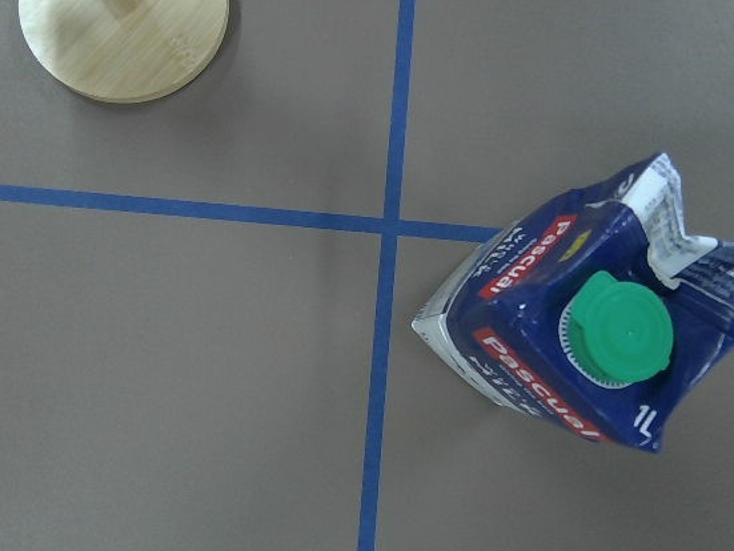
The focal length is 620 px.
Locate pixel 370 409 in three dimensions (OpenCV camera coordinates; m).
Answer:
(0.002, 0.081, 0.372)

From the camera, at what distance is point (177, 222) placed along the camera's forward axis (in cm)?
37.7

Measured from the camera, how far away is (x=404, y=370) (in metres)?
0.376

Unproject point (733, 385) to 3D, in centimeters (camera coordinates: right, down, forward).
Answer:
(22.7, 6.8, 38.7)

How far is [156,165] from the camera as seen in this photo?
1.247ft

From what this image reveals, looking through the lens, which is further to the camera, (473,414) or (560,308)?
(473,414)

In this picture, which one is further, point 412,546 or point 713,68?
point 713,68

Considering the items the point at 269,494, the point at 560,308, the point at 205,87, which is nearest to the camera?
the point at 560,308

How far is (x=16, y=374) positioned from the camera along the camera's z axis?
1.186ft

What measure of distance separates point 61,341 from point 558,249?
0.293m

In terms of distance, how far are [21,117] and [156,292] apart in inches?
5.39

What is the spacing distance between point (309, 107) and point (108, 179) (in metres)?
0.131

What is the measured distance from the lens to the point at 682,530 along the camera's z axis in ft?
1.231

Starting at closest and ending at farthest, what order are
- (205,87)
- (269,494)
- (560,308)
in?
(560,308) < (269,494) < (205,87)

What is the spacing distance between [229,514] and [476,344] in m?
0.214

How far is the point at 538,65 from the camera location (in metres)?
0.402

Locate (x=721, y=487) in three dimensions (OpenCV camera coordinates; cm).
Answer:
(21.7, 13.0, 37.9)

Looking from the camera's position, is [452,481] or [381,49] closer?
[452,481]

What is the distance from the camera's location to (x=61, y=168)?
1.235 feet

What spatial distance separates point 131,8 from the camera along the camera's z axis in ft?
1.229

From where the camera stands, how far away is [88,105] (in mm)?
382

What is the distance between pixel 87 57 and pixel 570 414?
339 millimetres

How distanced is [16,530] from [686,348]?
365 millimetres
